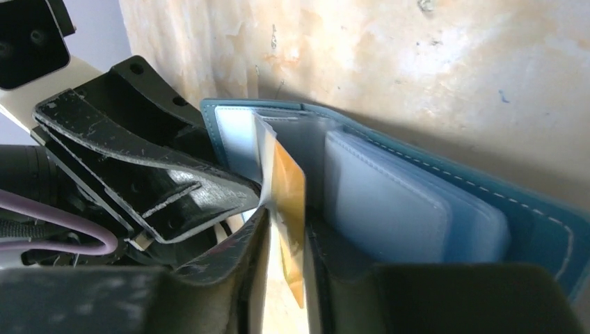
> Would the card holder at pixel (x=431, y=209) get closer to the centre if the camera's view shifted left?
no
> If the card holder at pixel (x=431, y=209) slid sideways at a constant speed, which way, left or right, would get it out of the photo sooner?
right
